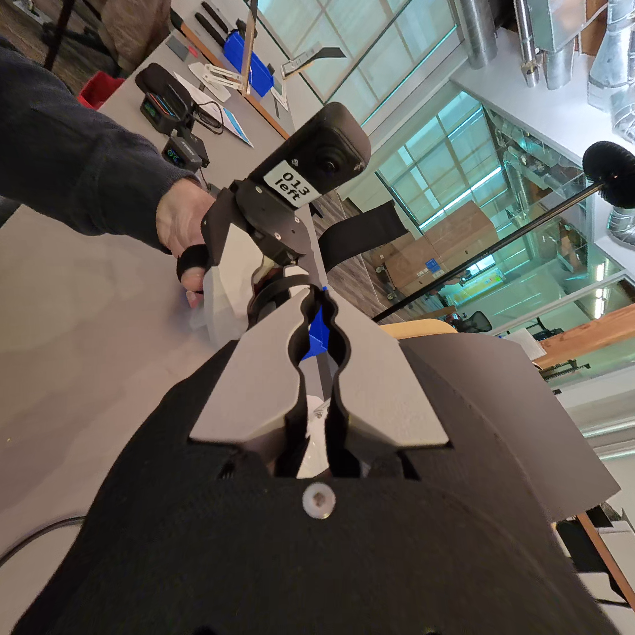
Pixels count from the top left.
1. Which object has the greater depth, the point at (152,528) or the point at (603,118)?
point at (603,118)
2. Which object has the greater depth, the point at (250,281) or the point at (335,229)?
point at (335,229)
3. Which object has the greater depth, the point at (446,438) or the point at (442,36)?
point at (442,36)
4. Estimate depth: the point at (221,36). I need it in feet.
6
